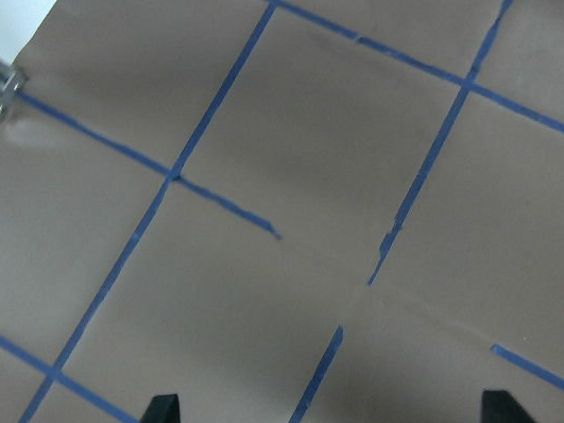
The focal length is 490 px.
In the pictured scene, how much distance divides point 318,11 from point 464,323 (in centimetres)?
36.1

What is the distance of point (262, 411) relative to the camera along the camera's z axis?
480 mm

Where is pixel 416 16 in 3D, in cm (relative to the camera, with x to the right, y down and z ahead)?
(14.5, -20.9, 52.9)

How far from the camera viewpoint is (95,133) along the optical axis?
1.737 feet

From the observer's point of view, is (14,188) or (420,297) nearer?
(420,297)

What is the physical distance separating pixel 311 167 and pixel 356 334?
17.5cm

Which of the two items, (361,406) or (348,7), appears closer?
(361,406)

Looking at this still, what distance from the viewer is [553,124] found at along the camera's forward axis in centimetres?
50.5

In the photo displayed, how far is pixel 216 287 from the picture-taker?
0.499 metres

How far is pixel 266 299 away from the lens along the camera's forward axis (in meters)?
0.495

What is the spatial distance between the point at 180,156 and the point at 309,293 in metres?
0.197

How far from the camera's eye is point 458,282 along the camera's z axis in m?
0.487

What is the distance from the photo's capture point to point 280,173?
51.2 cm

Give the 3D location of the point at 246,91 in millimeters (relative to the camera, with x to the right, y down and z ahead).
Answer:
(-37, -127, 527)

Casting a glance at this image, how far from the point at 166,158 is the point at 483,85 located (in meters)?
0.342

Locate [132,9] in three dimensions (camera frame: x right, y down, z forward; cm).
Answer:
(-16.5, -22.3, 54.8)

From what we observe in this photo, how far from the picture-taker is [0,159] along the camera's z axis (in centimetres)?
53.1

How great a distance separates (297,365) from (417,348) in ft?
0.393

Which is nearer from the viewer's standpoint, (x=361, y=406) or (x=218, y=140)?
(x=361, y=406)

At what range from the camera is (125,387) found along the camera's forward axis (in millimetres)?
490

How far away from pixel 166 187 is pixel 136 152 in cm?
5.0
